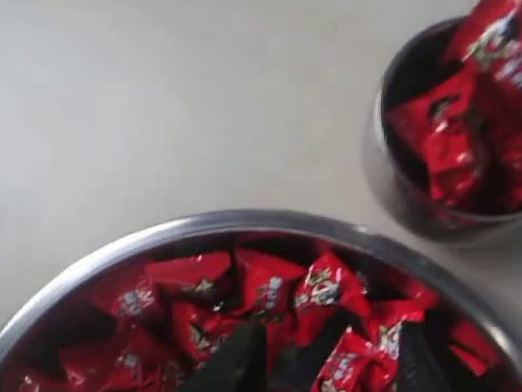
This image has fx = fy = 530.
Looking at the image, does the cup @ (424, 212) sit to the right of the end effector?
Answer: yes
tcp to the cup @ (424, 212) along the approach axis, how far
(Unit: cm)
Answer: 6
